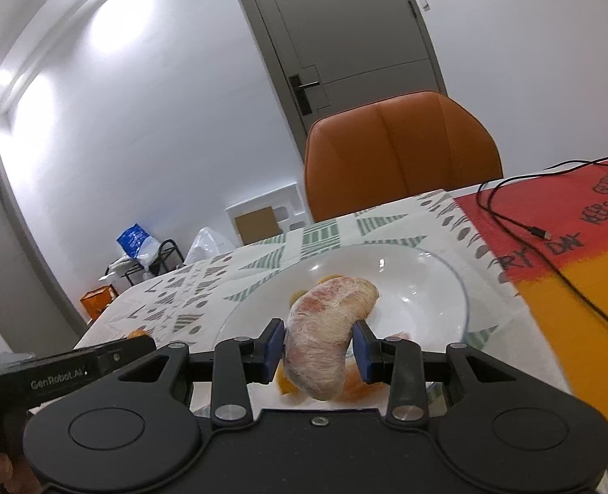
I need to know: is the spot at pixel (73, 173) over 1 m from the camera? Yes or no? yes
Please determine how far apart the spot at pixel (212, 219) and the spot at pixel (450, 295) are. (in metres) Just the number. 1.77
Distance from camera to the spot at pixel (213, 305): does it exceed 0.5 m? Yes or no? no
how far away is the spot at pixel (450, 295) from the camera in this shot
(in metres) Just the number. 0.20
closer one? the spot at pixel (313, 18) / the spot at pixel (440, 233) spot at pixel (440, 233)
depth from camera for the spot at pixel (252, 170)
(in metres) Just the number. 1.66
